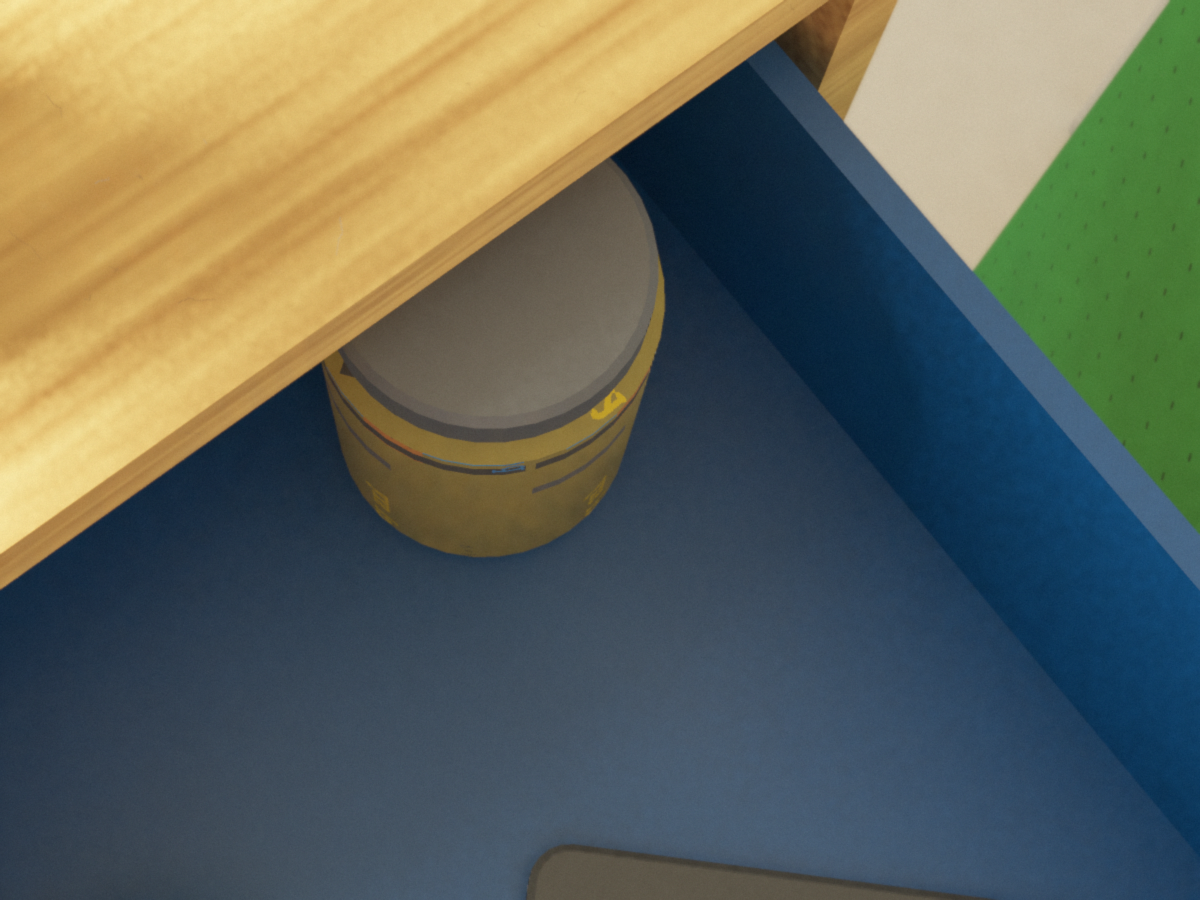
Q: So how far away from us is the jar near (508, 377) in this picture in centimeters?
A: 40.1 centimetres
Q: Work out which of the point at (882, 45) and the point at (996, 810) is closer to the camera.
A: the point at (996, 810)
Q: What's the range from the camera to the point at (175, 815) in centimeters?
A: 49.3 centimetres
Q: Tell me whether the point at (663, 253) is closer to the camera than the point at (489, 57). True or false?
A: false
